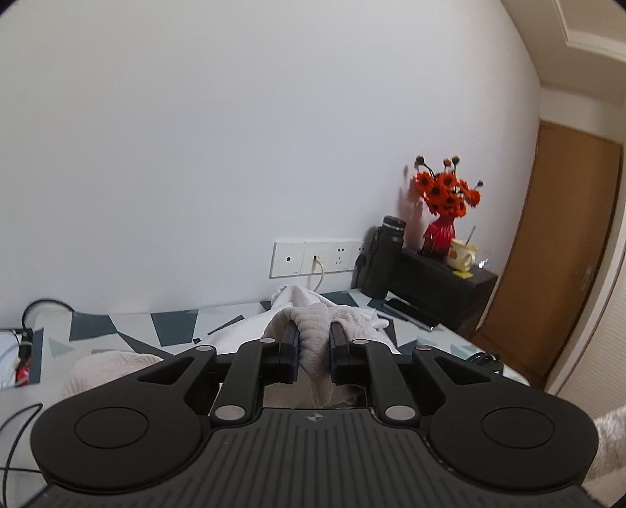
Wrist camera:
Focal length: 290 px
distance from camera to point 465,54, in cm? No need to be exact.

Roughly 79 centimeters.

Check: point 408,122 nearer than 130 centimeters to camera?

Yes.

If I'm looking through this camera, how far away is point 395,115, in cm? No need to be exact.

I'd say 73 centimeters.

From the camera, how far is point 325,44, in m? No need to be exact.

It's about 0.53 meters away.

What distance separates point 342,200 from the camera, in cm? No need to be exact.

I'd say 75 centimeters.

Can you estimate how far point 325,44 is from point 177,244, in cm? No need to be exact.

About 55 centimeters.

